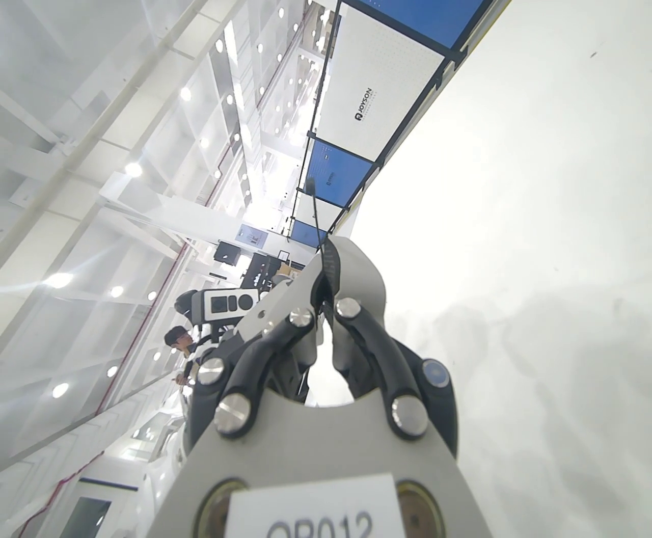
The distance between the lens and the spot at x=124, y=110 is 5.30 m.
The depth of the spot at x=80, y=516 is 5.30 m.
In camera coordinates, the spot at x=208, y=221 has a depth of 5.52 m.
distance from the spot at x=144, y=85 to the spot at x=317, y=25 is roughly 6.08 m
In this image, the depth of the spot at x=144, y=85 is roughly 5.44 m.
